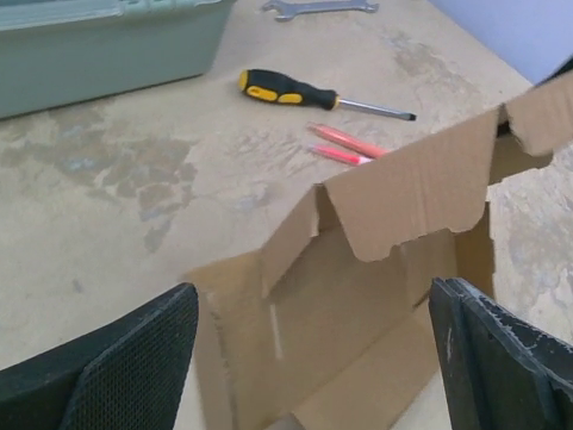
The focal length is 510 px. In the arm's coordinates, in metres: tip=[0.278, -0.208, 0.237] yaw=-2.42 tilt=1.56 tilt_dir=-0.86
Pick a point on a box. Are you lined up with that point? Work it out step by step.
Box: pixel (315, 349)
Going straight down, the gripper lands at: (247, 425)
Gap right in the picture ≈ 0.034 m
Gap up in the picture ≈ 0.048 m
Picture right, in the arm's axes = (cos(yaw), sin(yaw)) = (cos(-2.42), sin(-2.42)) = (-0.751, -0.661)
Picture up, in the arm's axes = (-sin(yaw), cos(yaw)) = (0.661, -0.751)
Move = gap right × picture right + gap up × picture up = 0.034 × (-0.751, -0.661) + 0.048 × (0.661, -0.751) = (0.006, -0.059) m
Goal = tip + move = (0.278, -0.208) + (0.006, -0.059) = (0.284, -0.267) m
Distance to move = √(0.006² + (-0.059)²) = 0.059 m
Lined up (within 0.02 m)? 0.059 ≥ 0.02, so no
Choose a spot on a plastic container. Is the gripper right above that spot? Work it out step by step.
Plastic container: pixel (17, 14)
Going straight down, the gripper lands at: (247, 425)
Gap right in the picture ≈ -0.180 m
Gap up in the picture ≈ 0.222 m
Picture right, in the arm's axes = (cos(yaw), sin(yaw)) = (cos(-2.42), sin(-2.42)) = (-0.751, -0.661)
Picture up, in the arm's axes = (-sin(yaw), cos(yaw)) = (0.661, -0.751)
Move = gap right × picture right + gap up × picture up = -0.180 × (-0.751, -0.661) + 0.222 × (0.661, -0.751) = (0.282, -0.048) m
Goal = tip + move = (0.278, -0.208) + (0.282, -0.048) = (0.560, -0.256) m
Distance to move = √(0.282² + (-0.048)²) = 0.286 m
Lined up (within 0.02 m)? 0.286 ≥ 0.02, so no
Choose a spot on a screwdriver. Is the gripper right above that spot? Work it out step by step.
Screwdriver: pixel (266, 86)
Going straight down, the gripper lands at: (247, 425)
Gap right in the picture ≈ -0.013 m, after correcting for the viewing angle (in raw pixels, the point is right of the landing spot)
Gap up in the picture ≈ 0.331 m
Picture right, in the arm's axes = (cos(yaw), sin(yaw)) = (cos(-2.42), sin(-2.42)) = (-0.751, -0.661)
Picture up, in the arm's axes = (-sin(yaw), cos(yaw)) = (0.661, -0.751)
Move = gap right × picture right + gap up × picture up = -0.013 × (-0.751, -0.661) + 0.331 × (0.661, -0.751) = (0.229, -0.240) m
Goal = tip + move = (0.278, -0.208) + (0.229, -0.240) = (0.507, -0.448) m
Distance to move = √(0.229² + (-0.240)²) = 0.332 m
Lined up (within 0.02 m)? 0.332 ≥ 0.02, so no
